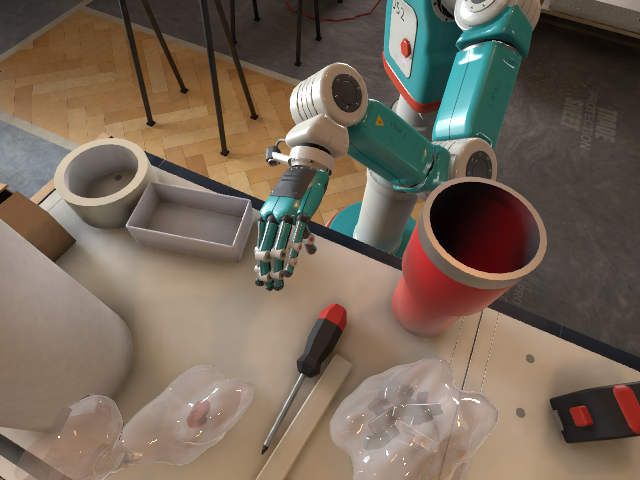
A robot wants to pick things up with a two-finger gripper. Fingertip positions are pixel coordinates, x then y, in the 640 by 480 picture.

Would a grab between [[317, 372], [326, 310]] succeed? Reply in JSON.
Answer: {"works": false, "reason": "too_narrow"}

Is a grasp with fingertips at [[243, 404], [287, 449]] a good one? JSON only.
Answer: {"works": false, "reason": "off_balance"}

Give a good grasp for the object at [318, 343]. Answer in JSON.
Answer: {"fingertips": [[284, 365], [325, 386]]}

